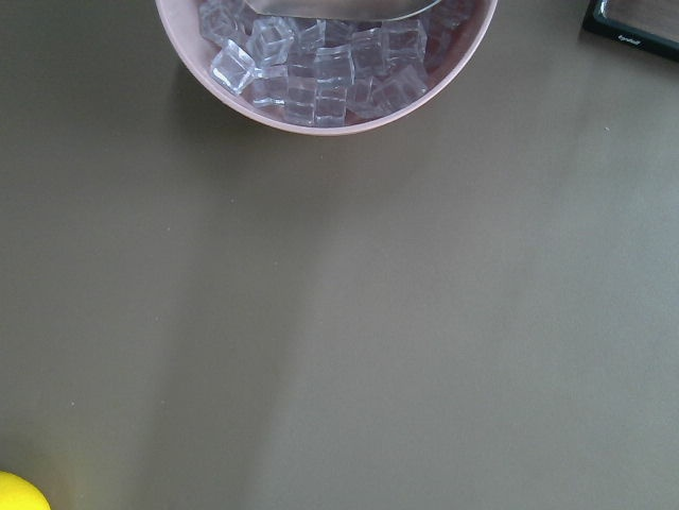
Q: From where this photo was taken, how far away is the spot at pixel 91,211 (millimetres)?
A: The spot at pixel 91,211 sits about 385 mm away.
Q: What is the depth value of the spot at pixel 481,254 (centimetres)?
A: 37.4 cm.
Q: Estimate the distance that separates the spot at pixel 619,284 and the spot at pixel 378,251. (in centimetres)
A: Just about 18.4 cm.
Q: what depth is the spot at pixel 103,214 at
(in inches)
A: The depth is 15.1 in.
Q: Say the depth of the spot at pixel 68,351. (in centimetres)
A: Roughly 38.6 cm.
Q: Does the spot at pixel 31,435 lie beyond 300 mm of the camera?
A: Yes.
